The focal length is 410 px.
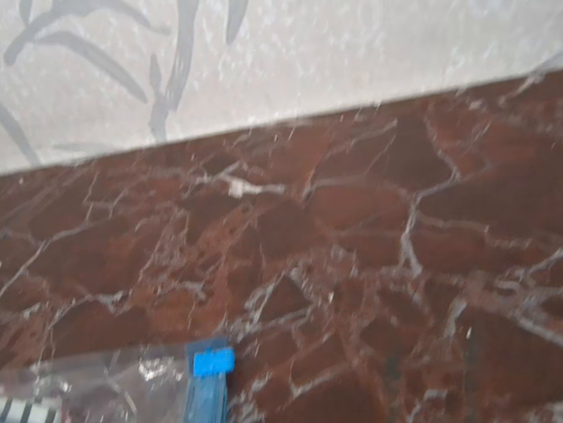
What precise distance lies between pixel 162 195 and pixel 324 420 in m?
0.29

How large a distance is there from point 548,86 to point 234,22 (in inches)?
13.48

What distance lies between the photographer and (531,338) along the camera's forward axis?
0.28 metres

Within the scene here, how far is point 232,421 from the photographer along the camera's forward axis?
0.948 ft

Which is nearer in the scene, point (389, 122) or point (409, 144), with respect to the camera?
point (409, 144)

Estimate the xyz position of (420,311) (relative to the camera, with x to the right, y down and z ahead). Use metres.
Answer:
(0.104, 0.070, 0.309)

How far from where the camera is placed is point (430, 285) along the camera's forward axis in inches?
12.58

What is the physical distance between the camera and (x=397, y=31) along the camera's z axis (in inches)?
18.18

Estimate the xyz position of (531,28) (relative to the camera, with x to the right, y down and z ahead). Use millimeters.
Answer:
(275, -187, 453)

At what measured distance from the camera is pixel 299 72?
50.0 cm

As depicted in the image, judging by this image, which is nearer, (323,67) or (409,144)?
(409,144)

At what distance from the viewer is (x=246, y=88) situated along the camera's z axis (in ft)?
1.69

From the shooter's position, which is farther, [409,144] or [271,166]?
[271,166]

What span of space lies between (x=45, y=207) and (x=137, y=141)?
143 millimetres

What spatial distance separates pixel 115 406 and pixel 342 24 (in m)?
0.41

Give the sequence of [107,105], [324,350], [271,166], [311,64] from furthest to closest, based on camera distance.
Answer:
1. [107,105]
2. [311,64]
3. [271,166]
4. [324,350]

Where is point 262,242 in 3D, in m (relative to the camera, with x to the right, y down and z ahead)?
(-0.018, 0.028, 0.387)

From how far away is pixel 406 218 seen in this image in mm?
367

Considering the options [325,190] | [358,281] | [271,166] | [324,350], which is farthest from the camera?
[271,166]

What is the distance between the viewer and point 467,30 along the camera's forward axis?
1.504 feet

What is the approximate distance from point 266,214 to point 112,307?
0.540ft

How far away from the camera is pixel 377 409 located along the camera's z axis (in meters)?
0.27

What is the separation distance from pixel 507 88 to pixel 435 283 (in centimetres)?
24.9
